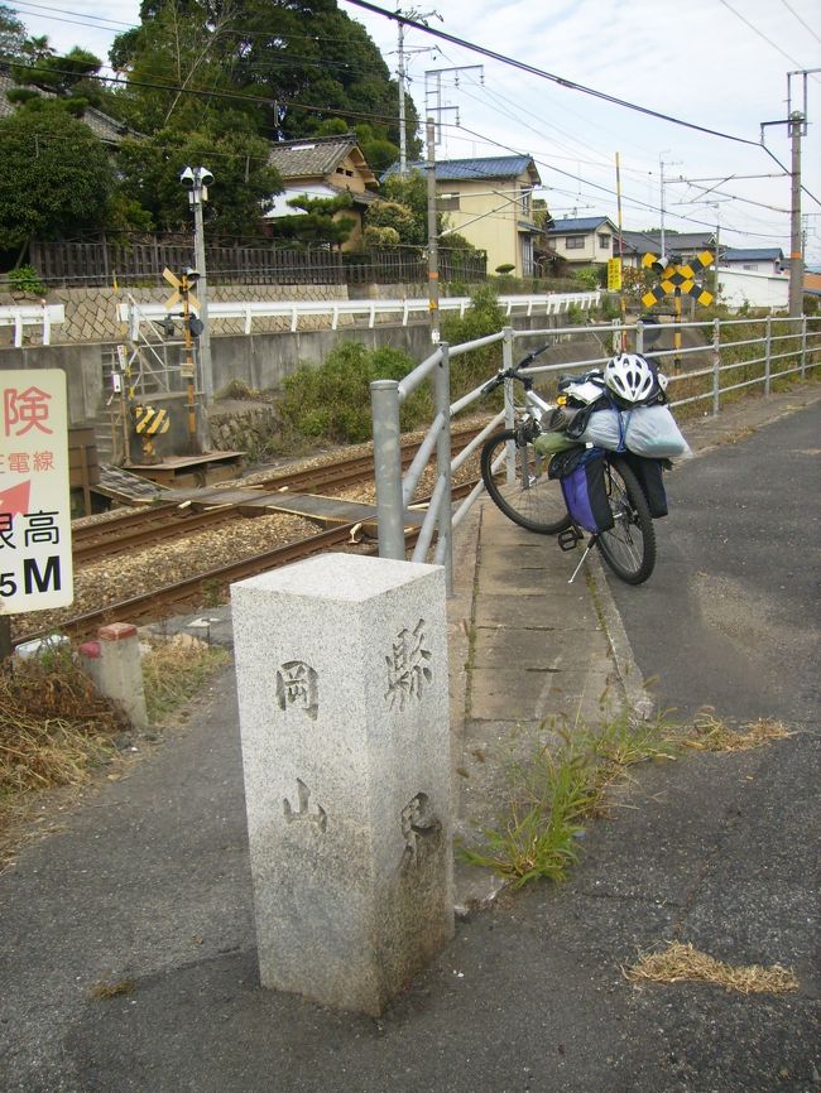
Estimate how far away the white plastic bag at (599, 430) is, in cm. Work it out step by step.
Edges: (581, 437), (623, 437)
Actual size ≈ 22.6 cm
Apparent size = 623 - 581 = 42 px
Focal length ≈ 1090 px
Distance from the camera = focal length * actual size / apparent size = 1090 * 22.6 / 42 = 586.5 cm
